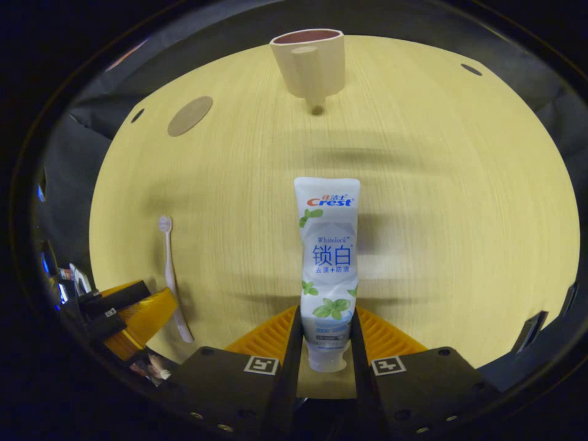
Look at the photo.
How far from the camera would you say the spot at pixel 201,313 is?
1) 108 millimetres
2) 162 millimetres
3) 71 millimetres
2) 162 millimetres
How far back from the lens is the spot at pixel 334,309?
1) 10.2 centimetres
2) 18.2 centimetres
1) 10.2 centimetres
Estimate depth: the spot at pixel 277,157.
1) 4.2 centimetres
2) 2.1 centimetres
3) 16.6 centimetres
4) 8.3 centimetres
3) 16.6 centimetres
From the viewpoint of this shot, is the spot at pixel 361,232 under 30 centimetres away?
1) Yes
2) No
1) Yes
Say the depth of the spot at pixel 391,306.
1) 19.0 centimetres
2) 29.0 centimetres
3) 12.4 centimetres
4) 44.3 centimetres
3) 12.4 centimetres
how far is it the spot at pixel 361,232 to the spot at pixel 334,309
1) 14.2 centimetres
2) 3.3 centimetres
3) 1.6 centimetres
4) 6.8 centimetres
4) 6.8 centimetres
